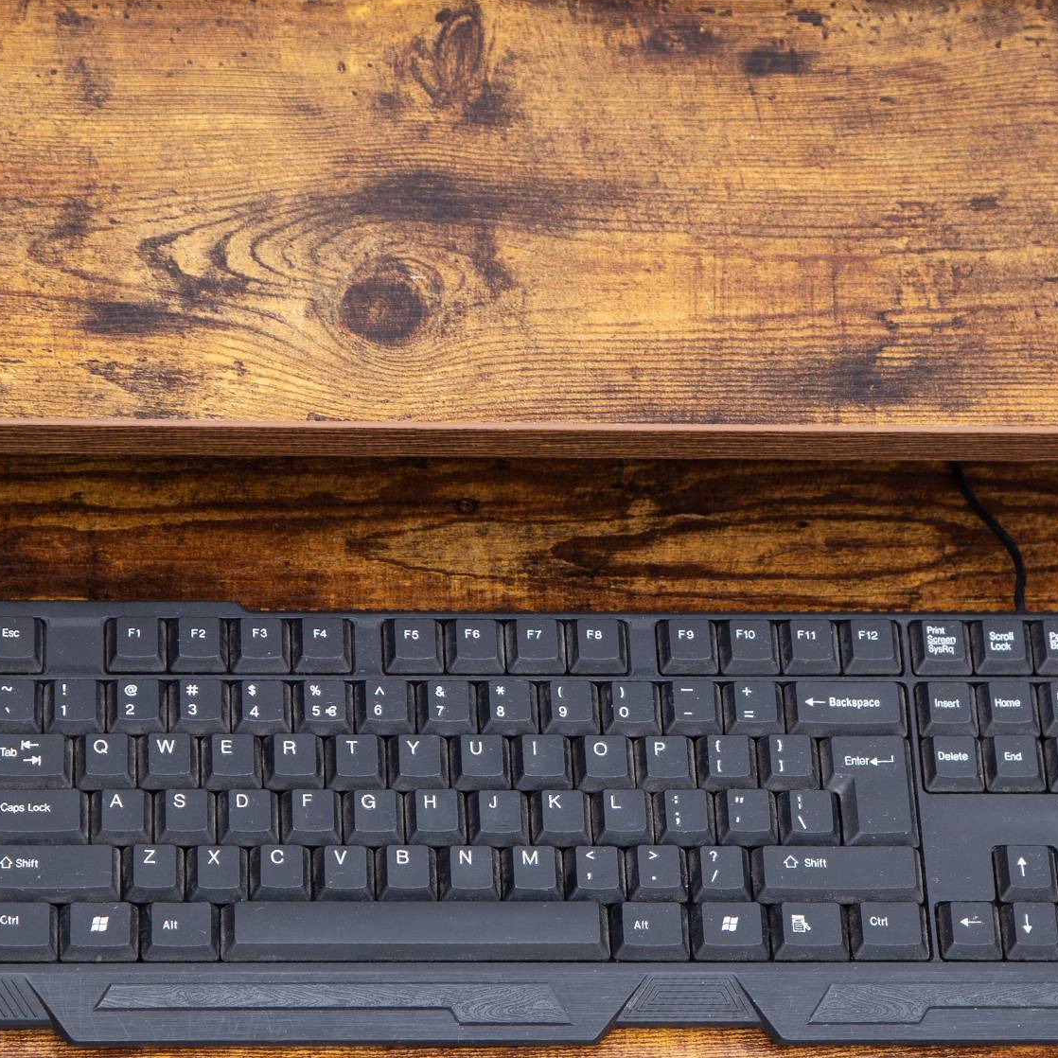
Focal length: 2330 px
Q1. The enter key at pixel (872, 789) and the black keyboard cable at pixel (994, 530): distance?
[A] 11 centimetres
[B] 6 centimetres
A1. A

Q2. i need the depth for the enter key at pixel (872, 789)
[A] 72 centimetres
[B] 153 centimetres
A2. A

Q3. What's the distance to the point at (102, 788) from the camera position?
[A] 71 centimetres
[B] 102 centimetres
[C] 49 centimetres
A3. A

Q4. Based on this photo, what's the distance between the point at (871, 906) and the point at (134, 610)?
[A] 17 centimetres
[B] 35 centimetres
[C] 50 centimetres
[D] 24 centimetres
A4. D

